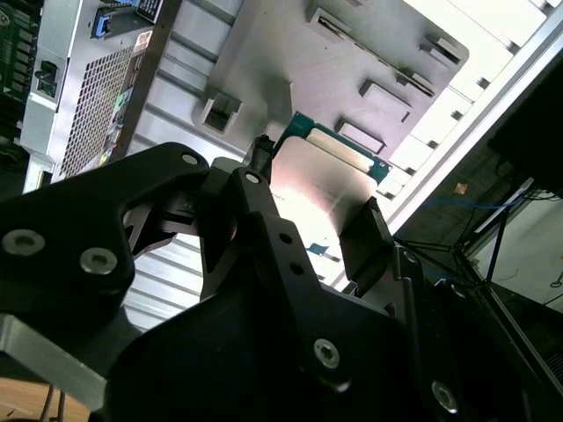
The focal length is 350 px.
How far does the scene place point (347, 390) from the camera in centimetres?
6.5

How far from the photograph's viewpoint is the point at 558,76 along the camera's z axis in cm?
110.9

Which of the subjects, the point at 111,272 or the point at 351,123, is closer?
the point at 111,272

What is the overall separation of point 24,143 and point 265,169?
0.557 ft

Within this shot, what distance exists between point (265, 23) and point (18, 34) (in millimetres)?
225

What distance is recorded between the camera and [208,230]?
0.385 feet

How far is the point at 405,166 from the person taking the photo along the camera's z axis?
0.417m

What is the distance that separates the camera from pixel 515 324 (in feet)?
3.677

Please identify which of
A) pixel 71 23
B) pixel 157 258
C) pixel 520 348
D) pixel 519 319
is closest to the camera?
pixel 71 23

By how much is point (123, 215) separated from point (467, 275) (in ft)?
4.774

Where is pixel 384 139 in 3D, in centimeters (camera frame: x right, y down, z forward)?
(11.7, -7.7, 38.8)

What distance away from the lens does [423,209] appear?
1.421 metres

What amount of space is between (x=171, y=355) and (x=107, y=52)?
246mm

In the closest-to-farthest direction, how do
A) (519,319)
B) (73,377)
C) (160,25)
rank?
(73,377)
(160,25)
(519,319)

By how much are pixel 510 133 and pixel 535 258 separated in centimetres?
56.6

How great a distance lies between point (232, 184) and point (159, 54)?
278 mm

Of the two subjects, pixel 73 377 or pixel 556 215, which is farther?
pixel 556 215

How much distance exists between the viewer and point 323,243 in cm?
16.6

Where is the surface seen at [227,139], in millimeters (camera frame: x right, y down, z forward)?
(-60, -78, 395)

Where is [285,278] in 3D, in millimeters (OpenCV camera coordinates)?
(1, 16, 78)

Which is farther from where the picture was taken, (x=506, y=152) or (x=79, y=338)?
(x=506, y=152)

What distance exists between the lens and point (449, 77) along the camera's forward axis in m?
0.354

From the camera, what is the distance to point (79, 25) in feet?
0.607
